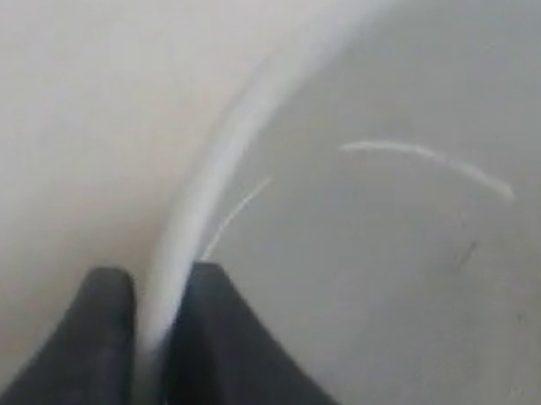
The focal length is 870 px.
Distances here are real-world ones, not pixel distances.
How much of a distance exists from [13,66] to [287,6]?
0.179 feet

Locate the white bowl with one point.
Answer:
(488,293)

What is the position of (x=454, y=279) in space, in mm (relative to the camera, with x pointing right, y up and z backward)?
(36, -15, -184)

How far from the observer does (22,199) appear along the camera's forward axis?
0.141 metres

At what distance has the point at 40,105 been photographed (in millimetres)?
143

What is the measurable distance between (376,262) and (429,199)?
0.057 ft

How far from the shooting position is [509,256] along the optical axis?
0.190m

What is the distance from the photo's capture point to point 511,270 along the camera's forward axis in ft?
0.623

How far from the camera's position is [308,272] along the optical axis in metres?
0.169

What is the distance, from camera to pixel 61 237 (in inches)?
5.67

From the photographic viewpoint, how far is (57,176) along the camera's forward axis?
144 mm

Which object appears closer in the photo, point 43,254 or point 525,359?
point 43,254

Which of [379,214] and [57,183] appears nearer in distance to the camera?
[57,183]

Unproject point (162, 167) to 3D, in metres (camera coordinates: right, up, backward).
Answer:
(-0.019, 0.006, -0.153)

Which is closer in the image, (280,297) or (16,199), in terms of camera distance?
(16,199)

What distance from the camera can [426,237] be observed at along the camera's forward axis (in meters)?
0.181

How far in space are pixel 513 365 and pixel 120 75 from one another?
0.101 m

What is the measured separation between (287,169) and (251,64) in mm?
21
